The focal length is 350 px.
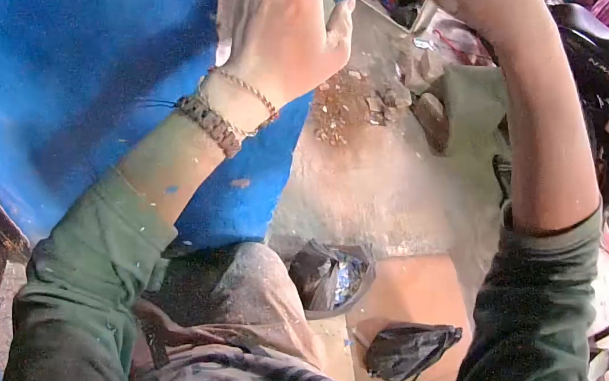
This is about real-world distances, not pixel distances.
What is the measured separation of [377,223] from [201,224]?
0.566 meters

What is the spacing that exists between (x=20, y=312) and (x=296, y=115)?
0.403 m

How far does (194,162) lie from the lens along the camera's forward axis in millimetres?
226

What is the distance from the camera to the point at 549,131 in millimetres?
159

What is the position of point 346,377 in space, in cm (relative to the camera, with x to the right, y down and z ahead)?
(11.1, 46.7, 78.7)

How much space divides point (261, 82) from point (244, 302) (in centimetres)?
47.7

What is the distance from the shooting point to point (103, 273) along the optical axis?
0.211 meters

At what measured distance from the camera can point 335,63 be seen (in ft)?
0.766

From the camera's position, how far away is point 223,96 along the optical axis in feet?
0.725

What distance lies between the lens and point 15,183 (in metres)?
0.502

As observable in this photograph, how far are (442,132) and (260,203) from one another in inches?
36.66

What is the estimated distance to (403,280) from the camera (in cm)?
98.7

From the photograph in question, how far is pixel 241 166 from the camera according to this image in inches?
21.57

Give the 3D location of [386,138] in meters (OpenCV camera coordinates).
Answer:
(0.302, -0.183, 1.258)

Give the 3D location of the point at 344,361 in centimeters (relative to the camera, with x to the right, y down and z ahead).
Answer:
(10.5, 43.3, 81.3)

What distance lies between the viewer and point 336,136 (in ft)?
3.858
